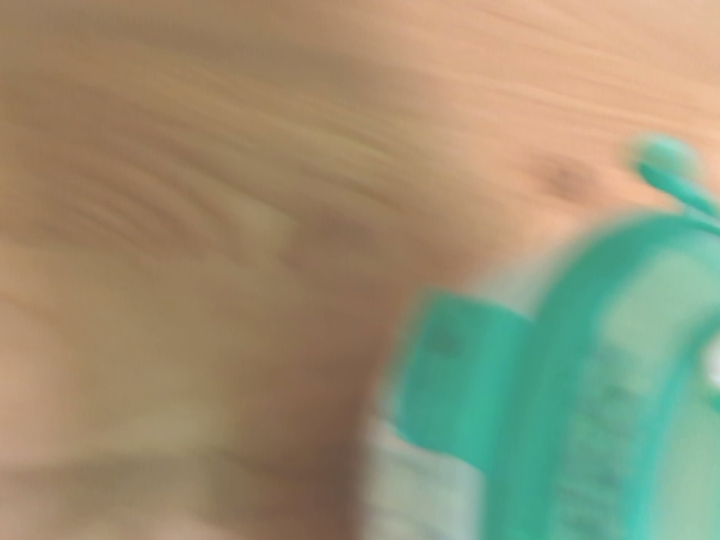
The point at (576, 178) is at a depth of 0.35 metres.
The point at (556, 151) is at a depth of 0.35 metres.
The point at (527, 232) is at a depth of 0.33 metres.
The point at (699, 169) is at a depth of 0.41 metres.
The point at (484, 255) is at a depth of 0.32 metres.
